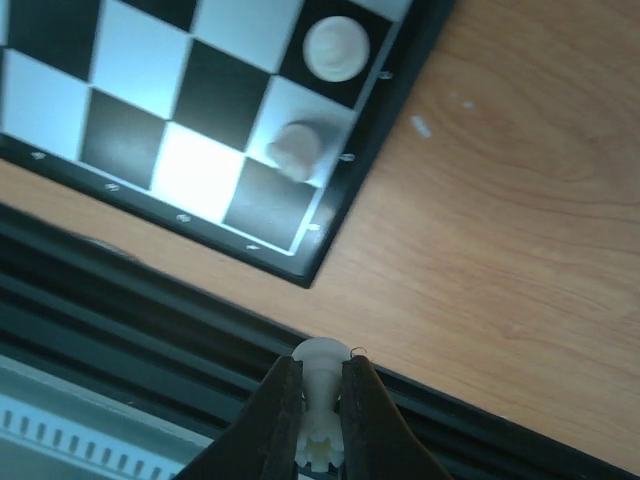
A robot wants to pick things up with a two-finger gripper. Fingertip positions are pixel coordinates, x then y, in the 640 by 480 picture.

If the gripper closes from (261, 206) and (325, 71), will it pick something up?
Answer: Yes

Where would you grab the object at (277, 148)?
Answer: [[278, 182], [317, 107]]

